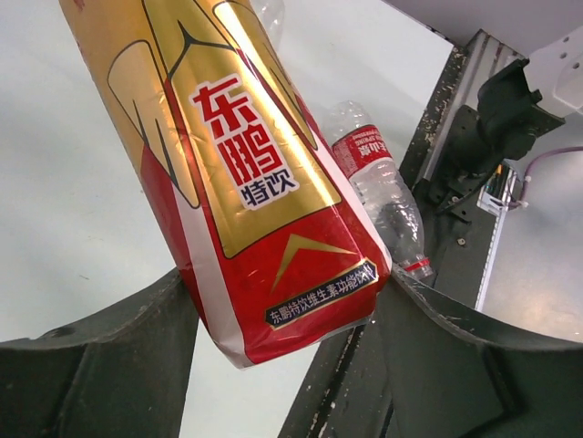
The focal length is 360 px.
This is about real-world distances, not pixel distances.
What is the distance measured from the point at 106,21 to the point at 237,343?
0.374ft

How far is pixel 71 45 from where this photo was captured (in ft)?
1.425

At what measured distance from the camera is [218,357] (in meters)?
0.345

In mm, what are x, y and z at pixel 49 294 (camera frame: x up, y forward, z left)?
(-68, 329, 229)

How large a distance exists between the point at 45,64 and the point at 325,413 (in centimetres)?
50.0

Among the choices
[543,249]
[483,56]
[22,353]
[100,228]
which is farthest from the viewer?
[483,56]

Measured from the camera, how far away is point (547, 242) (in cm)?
49.9

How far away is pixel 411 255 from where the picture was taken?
394 millimetres

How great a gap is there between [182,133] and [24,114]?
1.287ft

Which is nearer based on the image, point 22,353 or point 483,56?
point 22,353

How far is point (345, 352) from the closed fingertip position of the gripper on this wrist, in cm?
26.2

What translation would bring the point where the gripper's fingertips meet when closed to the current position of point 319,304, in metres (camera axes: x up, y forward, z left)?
(-0.007, -0.042, -0.009)

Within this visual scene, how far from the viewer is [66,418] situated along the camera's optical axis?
0.060 meters

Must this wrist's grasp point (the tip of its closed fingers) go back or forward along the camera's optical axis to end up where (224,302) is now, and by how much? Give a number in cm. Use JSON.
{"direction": "back", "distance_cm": 4.0}

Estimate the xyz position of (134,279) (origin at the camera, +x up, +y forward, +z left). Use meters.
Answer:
(-0.057, 0.352, 0.159)

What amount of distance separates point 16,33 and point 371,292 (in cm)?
53.3

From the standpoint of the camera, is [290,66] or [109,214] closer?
[109,214]

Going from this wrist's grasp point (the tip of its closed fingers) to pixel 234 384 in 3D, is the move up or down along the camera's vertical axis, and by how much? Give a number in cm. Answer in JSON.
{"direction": "down", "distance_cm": 13.8}

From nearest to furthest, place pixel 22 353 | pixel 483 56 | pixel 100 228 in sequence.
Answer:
pixel 22 353 → pixel 100 228 → pixel 483 56

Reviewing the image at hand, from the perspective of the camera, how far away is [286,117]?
0.367 feet

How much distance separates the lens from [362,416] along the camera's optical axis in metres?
0.352

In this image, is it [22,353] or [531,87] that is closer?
[22,353]

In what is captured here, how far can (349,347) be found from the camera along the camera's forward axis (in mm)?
378

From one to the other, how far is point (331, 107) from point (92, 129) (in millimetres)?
303

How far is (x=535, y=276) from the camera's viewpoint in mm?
471

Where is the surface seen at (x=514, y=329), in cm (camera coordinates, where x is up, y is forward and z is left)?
(-2.3, 7.5, -4.7)

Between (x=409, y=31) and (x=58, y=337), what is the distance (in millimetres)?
688
